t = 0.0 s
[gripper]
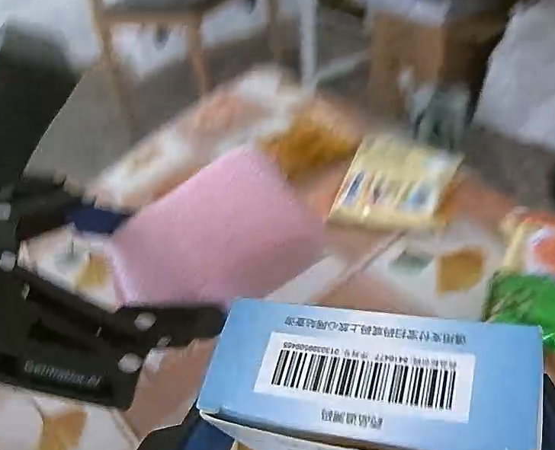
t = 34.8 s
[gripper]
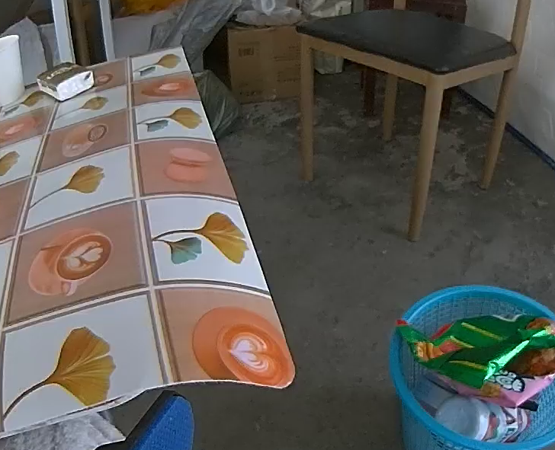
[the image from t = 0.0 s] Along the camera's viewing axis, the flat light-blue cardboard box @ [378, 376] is eighty-seven millimetres out.
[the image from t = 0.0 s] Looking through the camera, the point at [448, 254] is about three hundred twenty-five millimetres away.
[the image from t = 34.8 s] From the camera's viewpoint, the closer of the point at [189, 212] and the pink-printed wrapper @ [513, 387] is the point at [189, 212].
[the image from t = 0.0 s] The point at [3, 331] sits one hundred forty-five millimetres from the camera.
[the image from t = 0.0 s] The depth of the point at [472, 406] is seventy-seven millimetres.
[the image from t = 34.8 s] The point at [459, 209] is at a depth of one thousand twenty-eight millimetres.
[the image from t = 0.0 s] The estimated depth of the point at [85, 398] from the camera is one hundred forty-nine millimetres.
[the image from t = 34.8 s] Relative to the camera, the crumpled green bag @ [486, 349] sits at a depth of four hundred thirty-two millimetres.
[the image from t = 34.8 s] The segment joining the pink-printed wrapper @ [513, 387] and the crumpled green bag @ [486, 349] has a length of fifty-two millimetres.
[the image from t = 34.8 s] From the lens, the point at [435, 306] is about five hundred seventy millimetres away.
